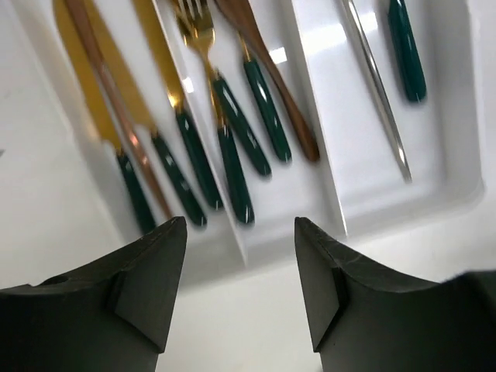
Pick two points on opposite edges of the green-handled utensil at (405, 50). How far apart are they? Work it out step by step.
True size ≈ 1.4 cm
Endpoints: (395, 53), (416, 48)
Size in pixels = √((416 − 395)² + (53 − 48)²) = 22 px
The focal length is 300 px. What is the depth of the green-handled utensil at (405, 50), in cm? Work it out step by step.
Depth = focal length × true size ÷ size in pixels = 300 × 1.4 ÷ 22 = 19.1 cm
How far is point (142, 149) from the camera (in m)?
0.231
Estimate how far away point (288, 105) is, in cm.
22.1
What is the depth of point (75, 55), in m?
0.210
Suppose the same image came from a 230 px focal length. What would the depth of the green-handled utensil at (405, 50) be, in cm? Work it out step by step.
Depth = focal length × true size ÷ size in pixels = 230 × 1.4 ÷ 22 = 14.6 cm
